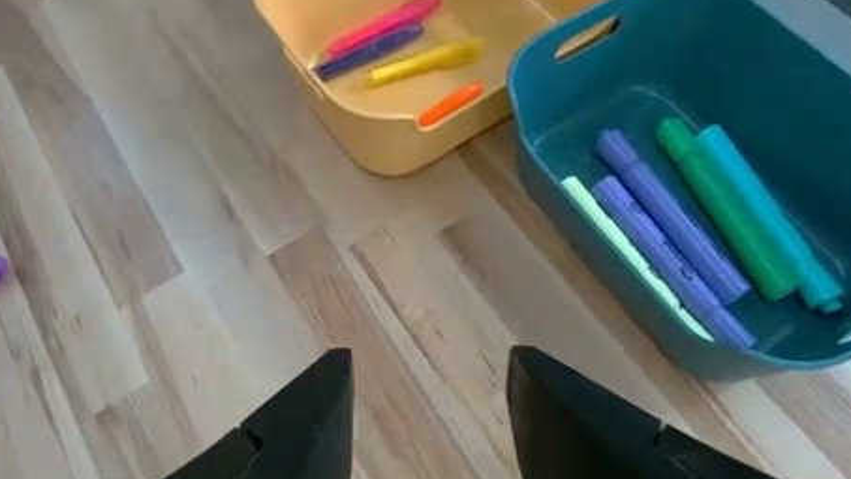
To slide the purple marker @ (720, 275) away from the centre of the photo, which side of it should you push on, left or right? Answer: left
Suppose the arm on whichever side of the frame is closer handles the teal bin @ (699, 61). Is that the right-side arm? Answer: yes
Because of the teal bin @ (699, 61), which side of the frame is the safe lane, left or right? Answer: left
